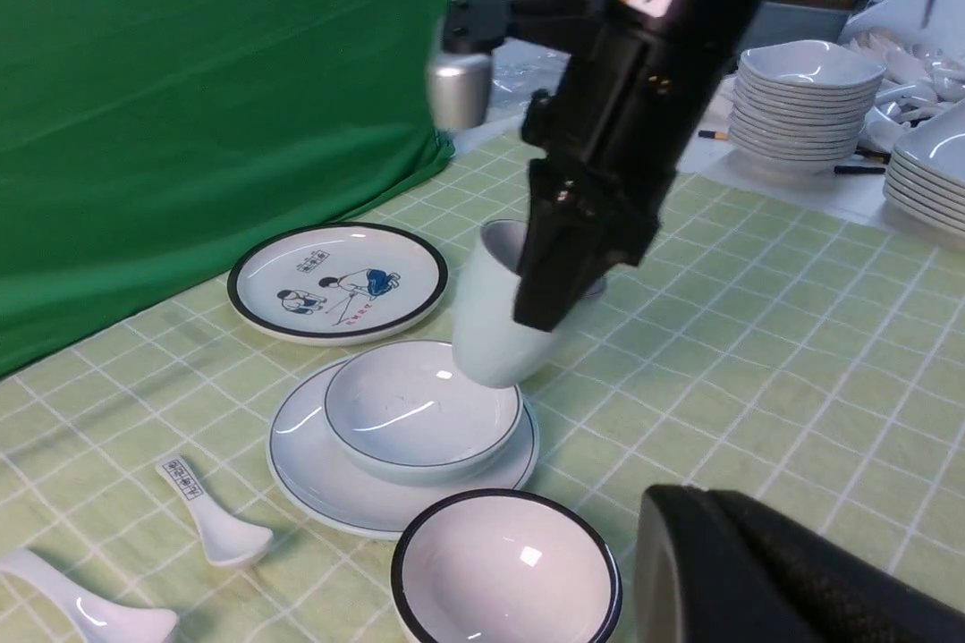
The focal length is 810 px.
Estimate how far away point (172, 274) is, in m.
0.70
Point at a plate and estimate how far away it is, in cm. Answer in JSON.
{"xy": [336, 283], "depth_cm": 71.3}
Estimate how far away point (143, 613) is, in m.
0.44
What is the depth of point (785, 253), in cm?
74.2
